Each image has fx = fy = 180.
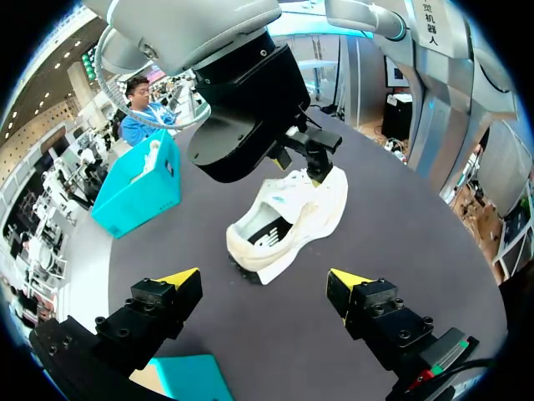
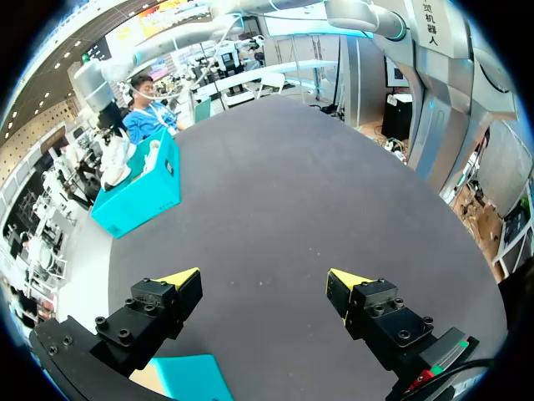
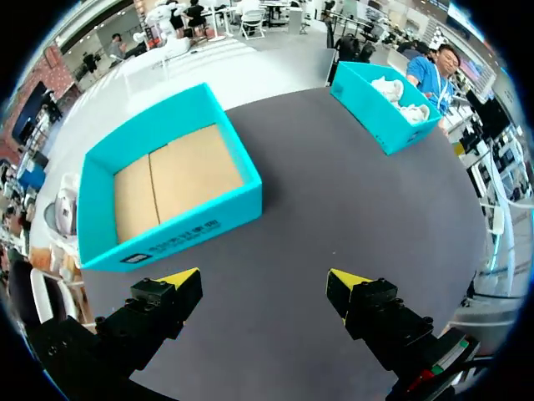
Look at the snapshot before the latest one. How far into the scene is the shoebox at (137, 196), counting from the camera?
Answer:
15.7 inches.
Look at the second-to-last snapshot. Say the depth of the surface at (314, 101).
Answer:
107.5 inches.
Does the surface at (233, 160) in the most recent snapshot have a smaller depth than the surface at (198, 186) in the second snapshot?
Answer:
Yes.
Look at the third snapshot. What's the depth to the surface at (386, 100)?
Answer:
12.6 inches.
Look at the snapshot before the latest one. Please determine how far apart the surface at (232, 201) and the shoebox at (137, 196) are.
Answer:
10.8 inches.
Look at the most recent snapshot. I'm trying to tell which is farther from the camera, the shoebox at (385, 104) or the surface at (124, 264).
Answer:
The shoebox at (385, 104).
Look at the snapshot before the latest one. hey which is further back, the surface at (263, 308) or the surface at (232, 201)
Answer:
The surface at (232, 201).
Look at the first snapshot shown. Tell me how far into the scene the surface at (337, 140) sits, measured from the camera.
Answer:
5.1 inches.
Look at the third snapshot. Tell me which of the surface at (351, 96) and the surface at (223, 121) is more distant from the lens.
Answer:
The surface at (351, 96).
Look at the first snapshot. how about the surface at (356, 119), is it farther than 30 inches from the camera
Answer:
Yes.
